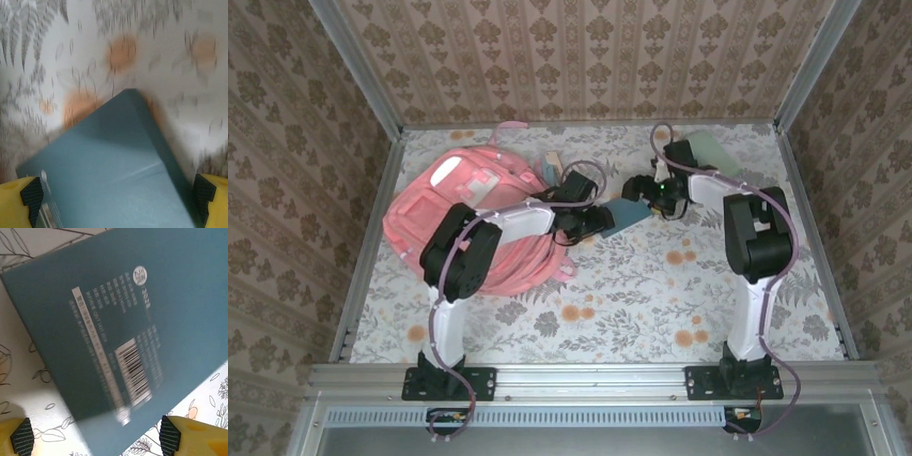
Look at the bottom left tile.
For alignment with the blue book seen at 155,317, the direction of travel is right.
